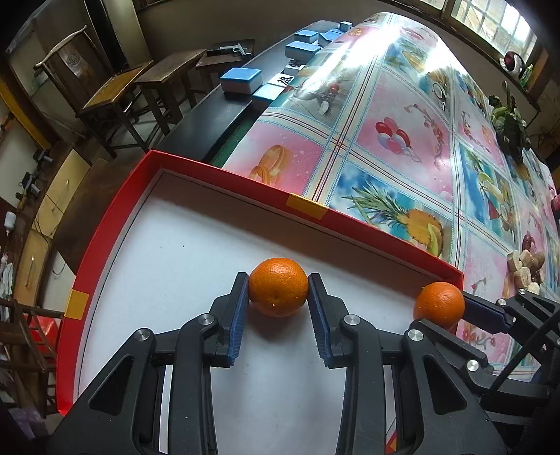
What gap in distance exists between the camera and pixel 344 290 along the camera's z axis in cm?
13.6

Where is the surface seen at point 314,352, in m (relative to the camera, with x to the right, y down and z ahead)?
(0.024, 0.079, 0.119)

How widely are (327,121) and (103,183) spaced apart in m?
1.514

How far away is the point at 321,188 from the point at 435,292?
0.378 feet

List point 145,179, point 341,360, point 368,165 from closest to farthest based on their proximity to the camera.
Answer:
1. point 341,360
2. point 145,179
3. point 368,165

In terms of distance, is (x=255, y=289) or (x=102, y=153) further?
(x=102, y=153)

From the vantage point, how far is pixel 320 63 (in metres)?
0.190

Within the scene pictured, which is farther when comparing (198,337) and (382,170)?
(382,170)

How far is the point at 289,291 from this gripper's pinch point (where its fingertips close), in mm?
26

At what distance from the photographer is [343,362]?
6.6cm

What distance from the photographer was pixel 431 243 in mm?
156

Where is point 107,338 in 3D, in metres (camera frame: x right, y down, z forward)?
(-0.132, 0.085, 0.112)

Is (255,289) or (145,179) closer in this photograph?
(255,289)

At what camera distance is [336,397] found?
10.8 centimetres

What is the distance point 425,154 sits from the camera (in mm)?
189

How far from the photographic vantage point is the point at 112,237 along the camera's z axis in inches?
5.06

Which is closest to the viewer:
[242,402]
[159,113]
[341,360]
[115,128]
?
[341,360]

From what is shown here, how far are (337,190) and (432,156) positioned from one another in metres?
0.139

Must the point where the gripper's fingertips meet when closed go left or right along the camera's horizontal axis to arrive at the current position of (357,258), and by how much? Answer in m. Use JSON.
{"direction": "right", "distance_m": 0.056}

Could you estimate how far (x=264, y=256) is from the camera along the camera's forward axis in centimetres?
14.1

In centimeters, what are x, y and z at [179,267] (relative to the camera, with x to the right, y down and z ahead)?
(-6.7, 2.7, 13.6)

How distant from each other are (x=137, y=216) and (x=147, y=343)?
0.121m

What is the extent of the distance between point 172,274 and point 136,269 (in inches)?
1.25

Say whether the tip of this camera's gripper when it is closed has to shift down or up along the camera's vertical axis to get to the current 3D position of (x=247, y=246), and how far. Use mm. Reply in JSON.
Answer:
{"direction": "up", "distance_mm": 23}

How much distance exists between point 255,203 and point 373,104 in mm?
161

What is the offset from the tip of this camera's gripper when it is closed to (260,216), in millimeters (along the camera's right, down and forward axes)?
(-11, -43, 21)

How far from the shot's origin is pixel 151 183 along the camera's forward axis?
153mm
